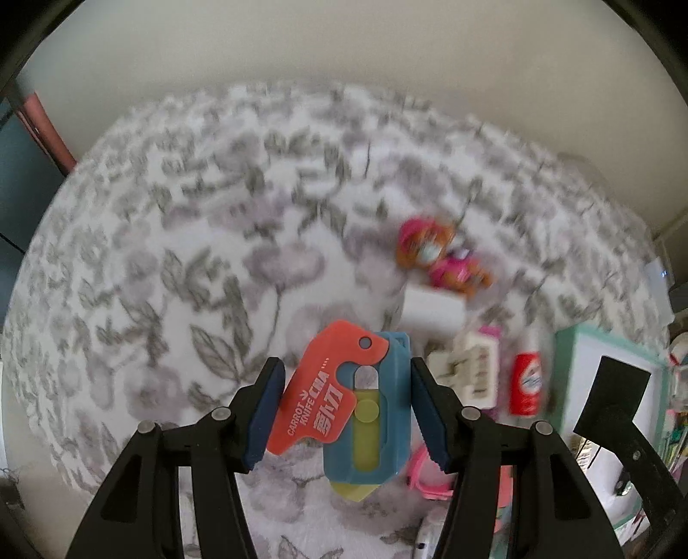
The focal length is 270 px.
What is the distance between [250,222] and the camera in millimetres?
220

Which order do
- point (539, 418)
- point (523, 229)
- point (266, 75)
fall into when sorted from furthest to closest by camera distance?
point (266, 75) → point (523, 229) → point (539, 418)

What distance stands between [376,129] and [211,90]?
1.124ft

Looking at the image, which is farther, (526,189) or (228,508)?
(526,189)

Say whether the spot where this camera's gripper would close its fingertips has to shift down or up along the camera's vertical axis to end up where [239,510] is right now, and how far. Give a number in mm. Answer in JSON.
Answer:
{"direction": "down", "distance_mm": 17}

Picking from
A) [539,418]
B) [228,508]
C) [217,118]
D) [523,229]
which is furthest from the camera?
[217,118]

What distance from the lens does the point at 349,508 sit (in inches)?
5.58

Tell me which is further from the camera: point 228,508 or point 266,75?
point 266,75

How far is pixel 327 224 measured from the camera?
217 mm

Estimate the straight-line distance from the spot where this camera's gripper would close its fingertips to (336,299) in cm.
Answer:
7.2

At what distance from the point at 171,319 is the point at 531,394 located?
0.30 m

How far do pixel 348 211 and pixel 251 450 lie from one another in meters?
0.20

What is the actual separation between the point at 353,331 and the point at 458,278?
4.57 inches

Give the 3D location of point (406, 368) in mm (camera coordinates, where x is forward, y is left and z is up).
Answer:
(105, -27, -31)

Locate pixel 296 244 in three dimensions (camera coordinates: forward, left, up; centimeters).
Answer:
(21.1, 3.7, 4.2)

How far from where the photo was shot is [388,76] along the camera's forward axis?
12.17 inches

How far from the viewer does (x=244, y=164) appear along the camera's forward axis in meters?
0.25

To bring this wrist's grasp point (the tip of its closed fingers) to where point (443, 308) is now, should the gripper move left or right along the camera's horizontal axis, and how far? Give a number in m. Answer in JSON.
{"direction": "right", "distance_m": 0.062}

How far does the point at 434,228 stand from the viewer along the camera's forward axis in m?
0.18

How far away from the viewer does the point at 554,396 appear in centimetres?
16.4

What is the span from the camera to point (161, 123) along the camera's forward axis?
1.000ft

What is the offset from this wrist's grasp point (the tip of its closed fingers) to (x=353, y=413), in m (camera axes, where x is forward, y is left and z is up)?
(-0.030, -0.005, -0.013)

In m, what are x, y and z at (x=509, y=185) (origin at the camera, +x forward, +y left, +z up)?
(0.239, -0.190, 0.125)

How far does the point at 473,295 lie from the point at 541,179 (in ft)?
0.73

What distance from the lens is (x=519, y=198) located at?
233 millimetres

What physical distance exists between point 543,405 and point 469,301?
118 millimetres

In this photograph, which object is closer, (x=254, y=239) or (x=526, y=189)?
(x=254, y=239)
